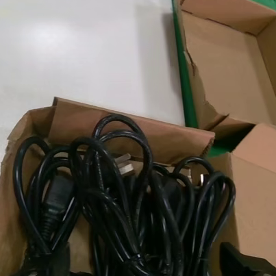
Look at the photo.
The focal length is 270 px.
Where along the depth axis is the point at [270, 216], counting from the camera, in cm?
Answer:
32.7 centimeters.
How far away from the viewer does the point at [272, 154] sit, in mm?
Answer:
346 millimeters.
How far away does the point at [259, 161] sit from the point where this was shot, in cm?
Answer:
34.2 centimeters.
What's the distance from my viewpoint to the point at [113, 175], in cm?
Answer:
22.2 centimeters.
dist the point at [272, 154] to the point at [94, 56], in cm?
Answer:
26.2 centimeters.
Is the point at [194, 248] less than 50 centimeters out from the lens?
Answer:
Yes.
